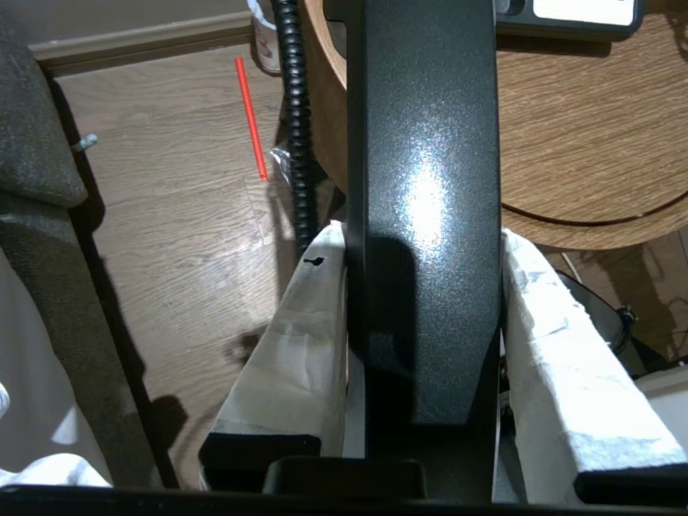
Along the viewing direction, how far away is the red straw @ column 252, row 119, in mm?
874
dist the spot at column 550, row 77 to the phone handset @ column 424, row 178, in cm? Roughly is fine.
27
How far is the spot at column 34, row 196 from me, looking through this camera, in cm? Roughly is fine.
57
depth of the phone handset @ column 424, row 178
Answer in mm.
92
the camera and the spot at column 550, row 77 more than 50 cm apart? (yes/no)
No
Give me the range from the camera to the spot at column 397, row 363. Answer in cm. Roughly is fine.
9
